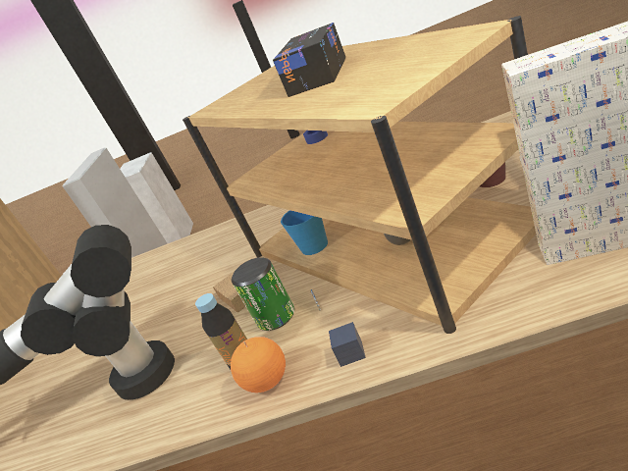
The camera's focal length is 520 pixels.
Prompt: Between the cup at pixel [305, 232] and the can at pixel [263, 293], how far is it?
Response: 17.7 centimetres

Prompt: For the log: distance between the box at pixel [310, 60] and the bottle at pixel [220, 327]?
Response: 42.6 centimetres

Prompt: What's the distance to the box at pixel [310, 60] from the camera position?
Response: 77.2 centimetres

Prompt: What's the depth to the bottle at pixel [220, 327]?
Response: 79.4 centimetres

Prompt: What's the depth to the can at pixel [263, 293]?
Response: 85.2 centimetres

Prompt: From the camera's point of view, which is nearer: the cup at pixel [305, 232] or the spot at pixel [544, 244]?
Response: The spot at pixel [544, 244]

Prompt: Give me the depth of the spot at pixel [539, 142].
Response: 66.9 centimetres

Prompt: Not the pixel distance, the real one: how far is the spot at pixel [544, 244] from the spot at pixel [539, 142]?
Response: 16.3 centimetres

